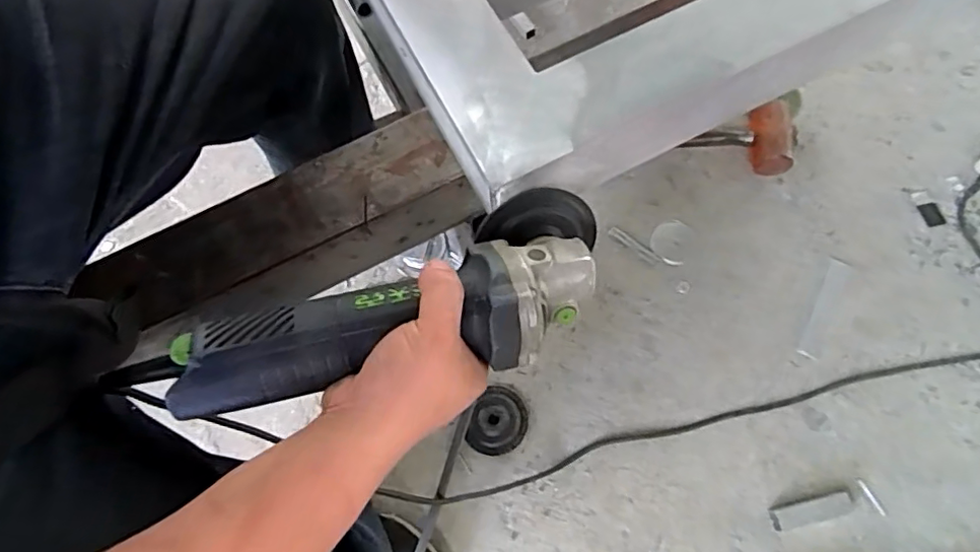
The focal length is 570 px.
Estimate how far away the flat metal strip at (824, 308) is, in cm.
84.5
